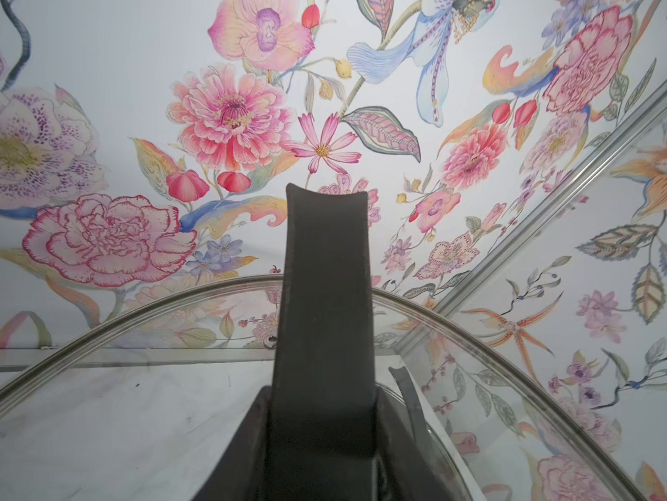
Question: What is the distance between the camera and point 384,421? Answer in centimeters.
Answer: Around 7.8 centimeters.

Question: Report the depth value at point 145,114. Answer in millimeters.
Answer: 253 millimeters.

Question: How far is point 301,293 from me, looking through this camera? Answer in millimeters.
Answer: Approximately 92 millimeters.

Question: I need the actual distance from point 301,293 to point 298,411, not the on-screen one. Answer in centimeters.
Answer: Just about 3.2 centimeters.

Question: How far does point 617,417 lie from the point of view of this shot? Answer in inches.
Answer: The camera is 21.9 inches from point 617,417.

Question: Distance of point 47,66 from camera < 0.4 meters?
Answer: Yep

